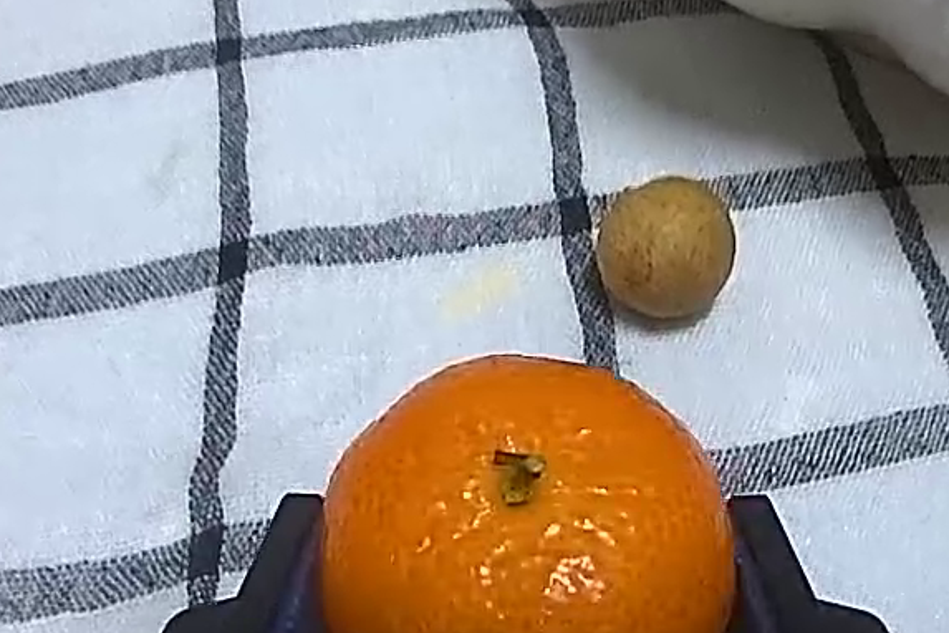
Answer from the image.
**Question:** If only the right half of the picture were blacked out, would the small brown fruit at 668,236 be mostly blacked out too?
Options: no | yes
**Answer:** yes

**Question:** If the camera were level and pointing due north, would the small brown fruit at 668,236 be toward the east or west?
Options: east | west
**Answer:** east

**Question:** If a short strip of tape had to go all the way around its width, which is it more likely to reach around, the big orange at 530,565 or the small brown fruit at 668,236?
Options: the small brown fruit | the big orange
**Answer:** the small brown fruit

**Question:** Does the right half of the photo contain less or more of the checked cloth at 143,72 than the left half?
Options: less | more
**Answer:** less

